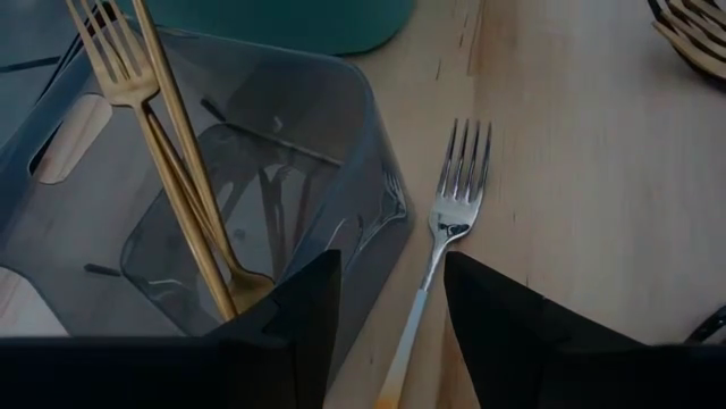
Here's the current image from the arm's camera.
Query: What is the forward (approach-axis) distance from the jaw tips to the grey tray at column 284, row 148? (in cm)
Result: 12.6 cm or so.
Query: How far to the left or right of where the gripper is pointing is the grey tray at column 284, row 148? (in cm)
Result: It's 6.0 cm to the left.
